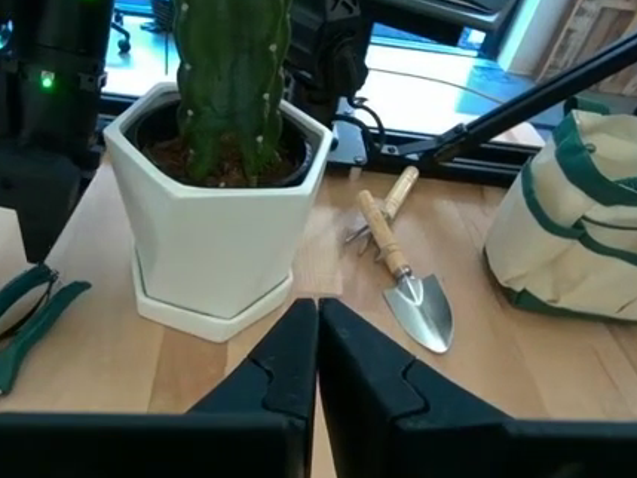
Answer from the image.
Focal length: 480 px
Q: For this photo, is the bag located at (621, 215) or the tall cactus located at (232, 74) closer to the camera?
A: tall cactus
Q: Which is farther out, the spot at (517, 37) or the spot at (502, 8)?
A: spot at (517, 37)
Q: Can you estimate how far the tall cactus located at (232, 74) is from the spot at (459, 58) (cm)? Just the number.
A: 346.6
